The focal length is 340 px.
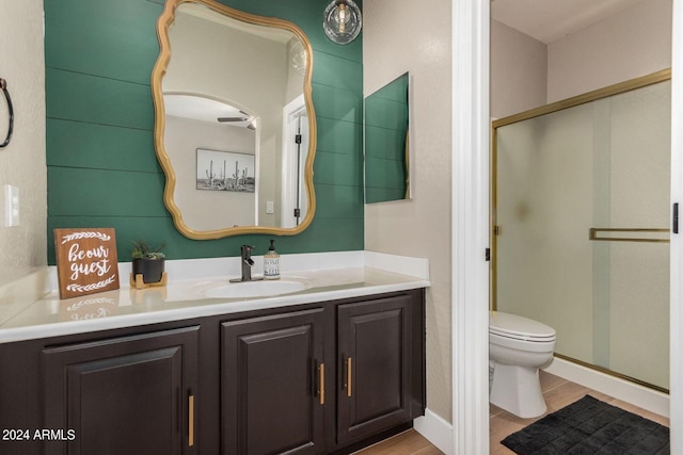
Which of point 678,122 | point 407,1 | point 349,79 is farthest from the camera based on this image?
point 349,79

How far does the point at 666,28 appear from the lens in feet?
7.30

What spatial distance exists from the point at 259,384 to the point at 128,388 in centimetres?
42

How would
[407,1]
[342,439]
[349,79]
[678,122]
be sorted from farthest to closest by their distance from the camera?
[349,79] > [407,1] > [342,439] > [678,122]

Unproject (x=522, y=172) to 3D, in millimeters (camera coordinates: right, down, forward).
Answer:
(1441, -442, 2676)

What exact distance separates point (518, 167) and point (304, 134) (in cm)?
180

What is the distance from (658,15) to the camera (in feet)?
7.41

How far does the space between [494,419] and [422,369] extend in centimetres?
60

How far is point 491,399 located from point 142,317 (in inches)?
76.7

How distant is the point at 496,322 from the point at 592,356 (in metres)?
0.80

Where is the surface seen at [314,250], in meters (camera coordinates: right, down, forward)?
(-0.16, 0.14, 1.98)

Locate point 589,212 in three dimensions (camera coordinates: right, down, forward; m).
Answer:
(1.70, -0.10, 2.30)

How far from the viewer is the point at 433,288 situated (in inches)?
63.3

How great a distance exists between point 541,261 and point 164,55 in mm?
2760

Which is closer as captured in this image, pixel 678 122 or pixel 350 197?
pixel 678 122

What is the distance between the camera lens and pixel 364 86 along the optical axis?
211 centimetres

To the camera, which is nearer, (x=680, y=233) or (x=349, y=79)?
(x=680, y=233)

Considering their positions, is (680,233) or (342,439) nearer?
(680,233)

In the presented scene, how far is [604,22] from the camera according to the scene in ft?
8.29

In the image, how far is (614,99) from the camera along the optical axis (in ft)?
7.13

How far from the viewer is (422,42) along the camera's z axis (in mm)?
1663

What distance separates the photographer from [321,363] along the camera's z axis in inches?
53.7

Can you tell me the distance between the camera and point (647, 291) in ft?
6.56
